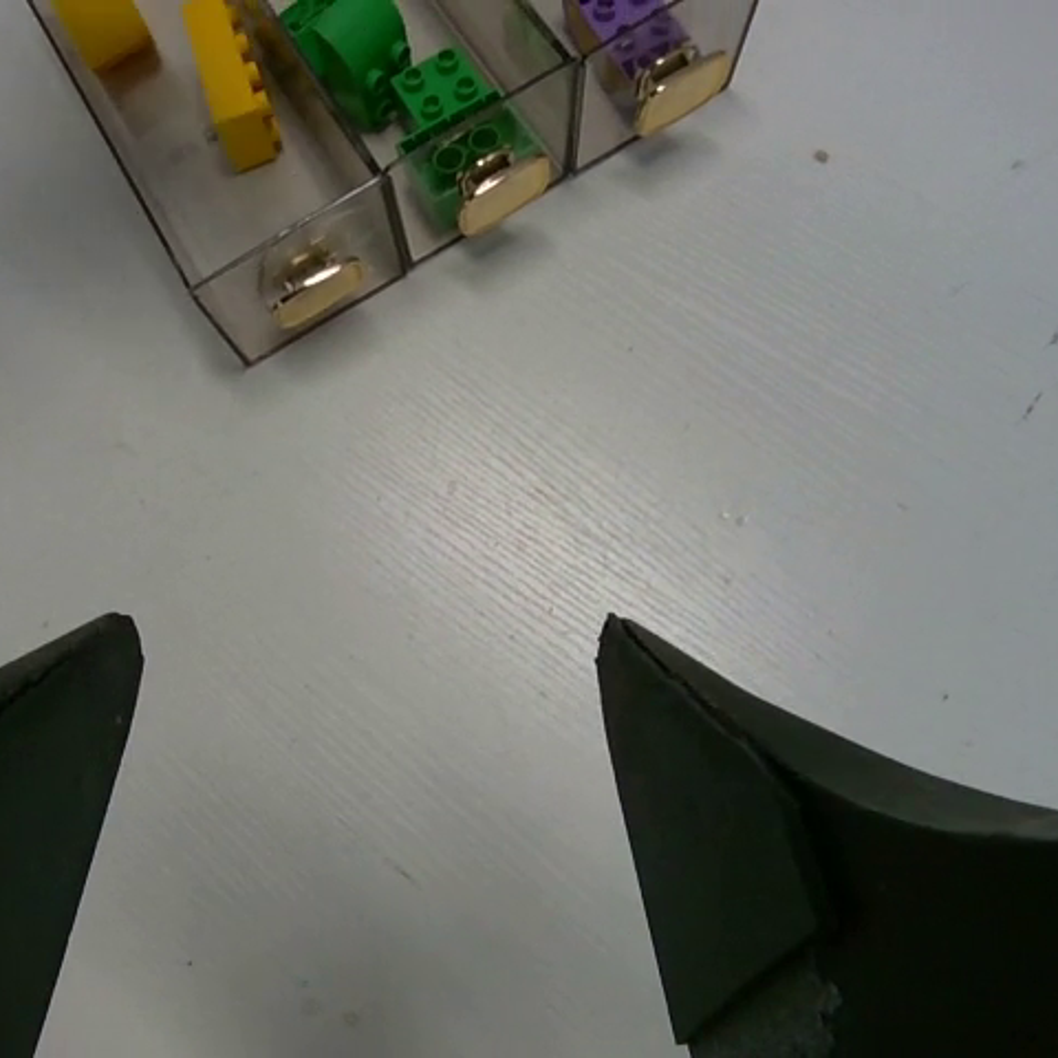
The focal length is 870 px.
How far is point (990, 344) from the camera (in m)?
0.322
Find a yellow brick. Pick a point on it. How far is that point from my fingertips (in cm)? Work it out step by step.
Where the fingertips would meet: pixel (367, 638), depth ≈ 14.9 cm
Yellow brick: pixel (250, 133), depth ≈ 36.1 cm
Ahead = object depth - fingertip depth = 36.1 - 14.9 = 21.2 cm
Right of the fingertips ≈ -5.9 cm
Down from the fingertips ≈ -18.9 cm
Total distance = √(ahead² + right² + down²) = √(21.2² + (-5.9)² + (-18.9)²) = 29.0 cm
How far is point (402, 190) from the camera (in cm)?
30.9
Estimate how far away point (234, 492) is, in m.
0.349
